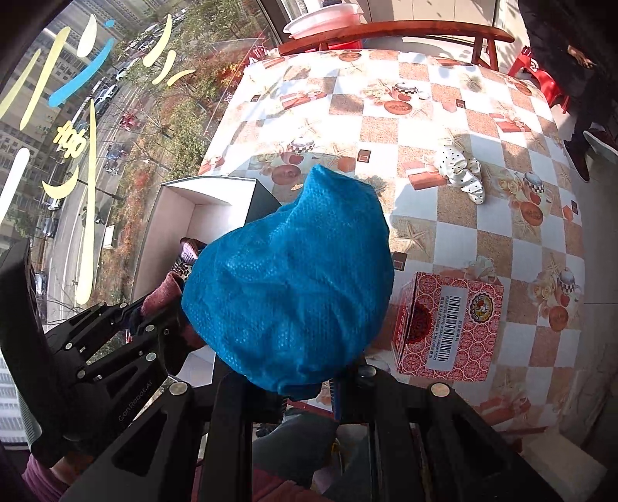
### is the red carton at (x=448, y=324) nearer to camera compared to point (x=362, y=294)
No

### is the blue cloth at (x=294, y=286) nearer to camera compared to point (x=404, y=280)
Yes

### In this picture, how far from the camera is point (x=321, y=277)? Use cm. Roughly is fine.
7cm

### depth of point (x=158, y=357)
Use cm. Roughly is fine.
11cm

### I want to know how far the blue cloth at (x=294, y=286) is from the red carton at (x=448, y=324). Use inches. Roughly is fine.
5in

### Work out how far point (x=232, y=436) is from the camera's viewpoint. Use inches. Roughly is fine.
2in

